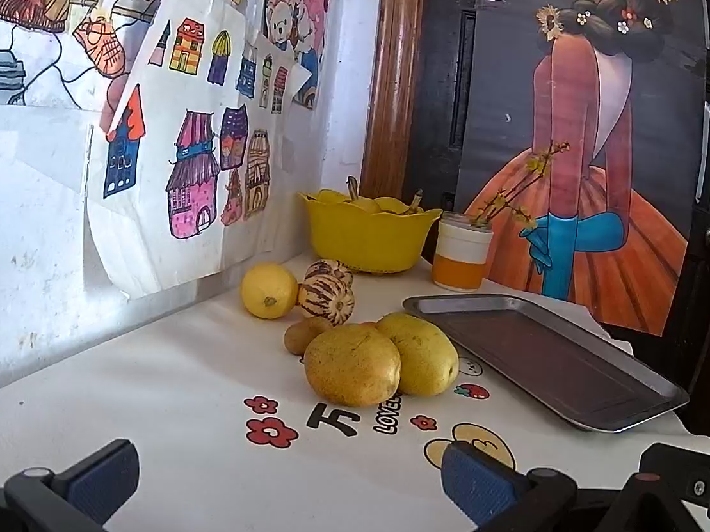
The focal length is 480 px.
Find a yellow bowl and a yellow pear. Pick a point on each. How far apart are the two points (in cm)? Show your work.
Yellow bowl: at (369, 242), depth ≈ 63.3 cm
Yellow pear: at (430, 364), depth ≈ 31.7 cm
Offset across the image ≈ 14.2 cm
Depth offset = 63.3 − 31.7 = 31.6 cm
Distance = √(offset across the image² + depth offset²) = √(14.2² + 31.6²) = 34.6 cm
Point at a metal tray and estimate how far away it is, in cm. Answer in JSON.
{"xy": [593, 383], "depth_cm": 39.1}
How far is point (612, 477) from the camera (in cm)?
25.1
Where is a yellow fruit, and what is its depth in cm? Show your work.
Location: (270, 286)
Edges: (240, 290), (297, 290)
Size in the image = 297 − 240 = 57 px
True size ≈ 5.3 cm
Depth = focal length × true size / size in the image = 480 × 5.3 / 57 = 44.6 cm
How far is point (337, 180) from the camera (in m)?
0.81
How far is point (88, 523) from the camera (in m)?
0.07
